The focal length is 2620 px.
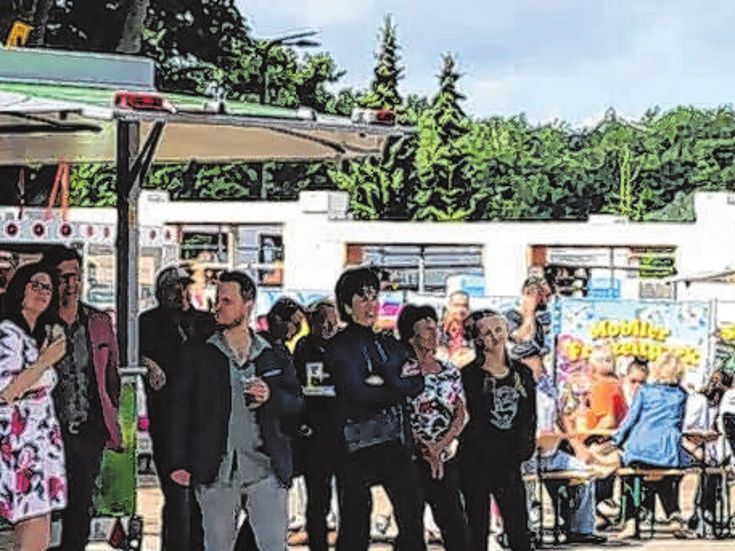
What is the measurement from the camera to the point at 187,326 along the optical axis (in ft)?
44.6

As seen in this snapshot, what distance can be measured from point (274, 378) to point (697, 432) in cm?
785

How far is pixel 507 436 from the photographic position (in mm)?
13075

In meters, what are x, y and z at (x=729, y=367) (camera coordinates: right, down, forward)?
(3.45, 0.88, 24.89)

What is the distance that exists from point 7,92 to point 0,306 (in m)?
1.04

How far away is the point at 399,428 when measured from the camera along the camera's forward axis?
1253 centimetres

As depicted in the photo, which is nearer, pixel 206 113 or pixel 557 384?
pixel 206 113

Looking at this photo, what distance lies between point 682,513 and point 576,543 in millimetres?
3448

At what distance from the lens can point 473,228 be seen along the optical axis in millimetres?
67577

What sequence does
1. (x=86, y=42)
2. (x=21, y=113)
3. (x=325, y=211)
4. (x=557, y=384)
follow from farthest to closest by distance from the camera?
(x=325, y=211), (x=86, y=42), (x=557, y=384), (x=21, y=113)

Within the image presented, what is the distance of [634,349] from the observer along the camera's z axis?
2389cm

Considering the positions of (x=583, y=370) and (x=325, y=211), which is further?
(x=325, y=211)

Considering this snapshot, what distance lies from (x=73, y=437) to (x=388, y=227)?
2155 inches

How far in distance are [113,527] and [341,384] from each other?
1.82m

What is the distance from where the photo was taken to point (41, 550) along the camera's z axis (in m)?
12.1

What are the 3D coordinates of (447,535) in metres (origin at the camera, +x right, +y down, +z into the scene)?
(0.40, 1.30, 13.06)

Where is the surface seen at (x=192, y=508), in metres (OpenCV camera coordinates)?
(-0.92, 1.23, 13.95)

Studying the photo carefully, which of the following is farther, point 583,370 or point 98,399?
point 583,370

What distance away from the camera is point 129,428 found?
1351cm

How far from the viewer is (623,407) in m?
20.3

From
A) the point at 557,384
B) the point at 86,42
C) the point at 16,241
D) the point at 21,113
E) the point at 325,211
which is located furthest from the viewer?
the point at 325,211

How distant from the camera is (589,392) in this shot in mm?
20440

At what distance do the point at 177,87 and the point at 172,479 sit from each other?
94.6ft
